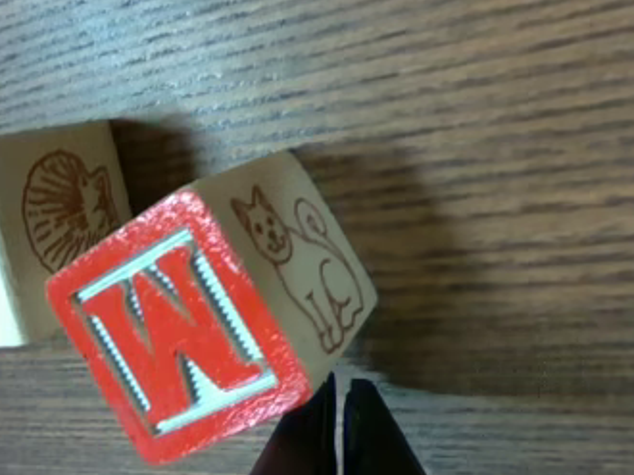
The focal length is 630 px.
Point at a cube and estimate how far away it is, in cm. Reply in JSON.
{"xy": [214, 306], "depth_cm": 7.7}
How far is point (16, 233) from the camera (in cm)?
8.9
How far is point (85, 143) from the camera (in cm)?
10.4
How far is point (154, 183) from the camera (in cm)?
11.1
